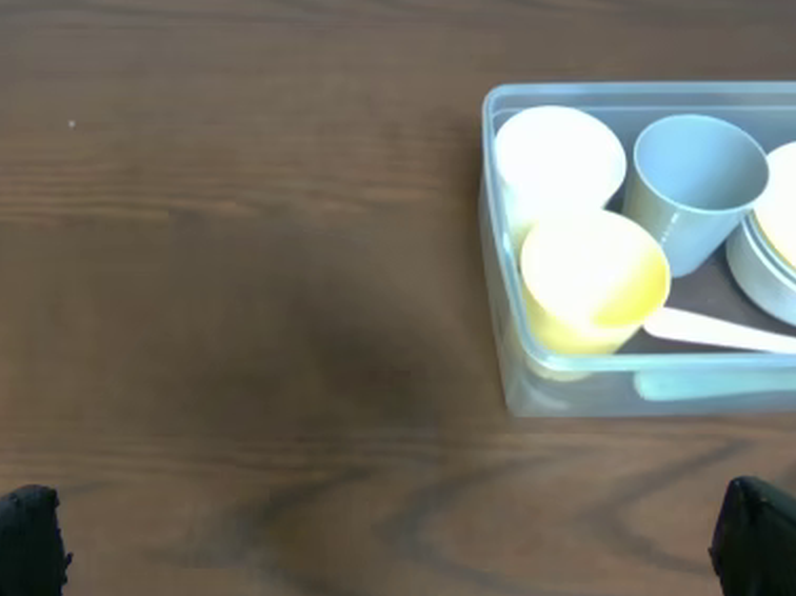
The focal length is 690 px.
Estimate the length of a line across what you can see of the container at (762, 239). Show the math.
True span: about 19.6 cm
Endpoints: (762, 83), (762, 409)
Span in the image = 409 - 83 = 326 px
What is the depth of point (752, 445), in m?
0.393
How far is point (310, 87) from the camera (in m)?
0.541
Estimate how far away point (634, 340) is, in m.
0.427
